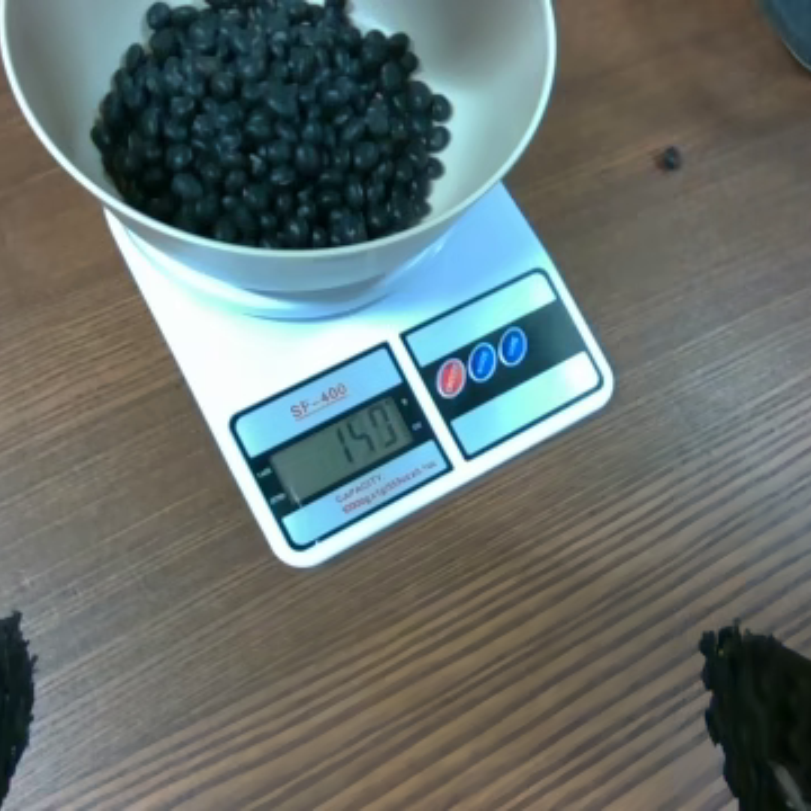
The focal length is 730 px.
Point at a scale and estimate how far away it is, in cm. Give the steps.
Pixel: (377, 386)
Edges: (196, 396), (528, 224)
Size in the image = sqrt((528 - 196)**2 + (396 - 224)**2) = 374 px
Real size ~ 15.0 cm
Distance from the camera = focal length * real size / size in the image = 730 * 15.0 / 374 = 29.3 cm
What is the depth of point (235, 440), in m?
0.267
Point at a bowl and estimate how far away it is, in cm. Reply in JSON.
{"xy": [483, 37], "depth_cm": 26.6}
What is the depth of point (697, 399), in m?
0.316
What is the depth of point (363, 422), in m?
0.276
